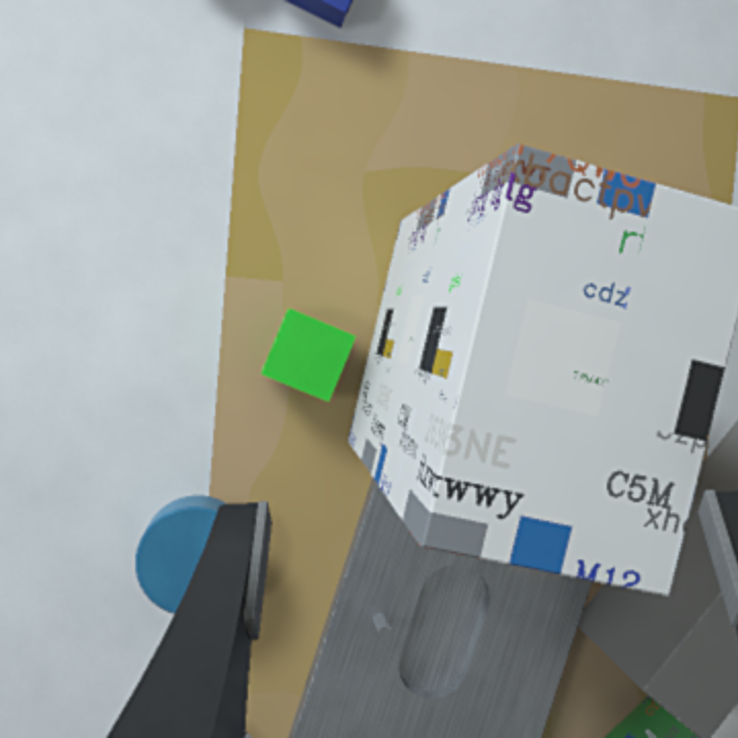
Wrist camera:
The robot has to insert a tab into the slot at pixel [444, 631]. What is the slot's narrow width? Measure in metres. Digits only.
0.038
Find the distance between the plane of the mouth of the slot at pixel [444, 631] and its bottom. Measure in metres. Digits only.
0.009
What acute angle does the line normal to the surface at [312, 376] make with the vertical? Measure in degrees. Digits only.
0
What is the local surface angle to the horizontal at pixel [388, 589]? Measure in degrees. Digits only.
0
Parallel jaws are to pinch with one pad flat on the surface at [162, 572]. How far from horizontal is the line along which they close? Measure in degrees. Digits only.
90
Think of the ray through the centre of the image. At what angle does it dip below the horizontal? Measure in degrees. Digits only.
82
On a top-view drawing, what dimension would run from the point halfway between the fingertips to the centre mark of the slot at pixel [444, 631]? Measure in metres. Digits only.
0.151
